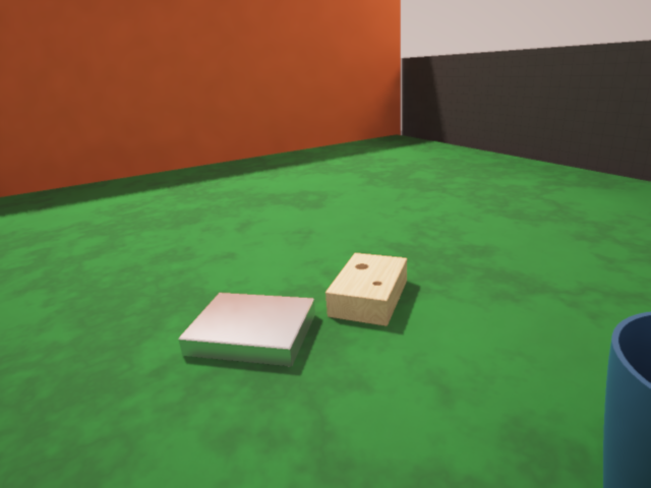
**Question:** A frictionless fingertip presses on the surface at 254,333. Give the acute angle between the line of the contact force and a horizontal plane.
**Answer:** 90°

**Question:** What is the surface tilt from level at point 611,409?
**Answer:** 84°

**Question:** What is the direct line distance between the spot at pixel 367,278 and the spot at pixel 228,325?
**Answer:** 0.112 meters

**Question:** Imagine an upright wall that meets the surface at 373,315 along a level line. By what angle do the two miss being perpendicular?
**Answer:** 90°

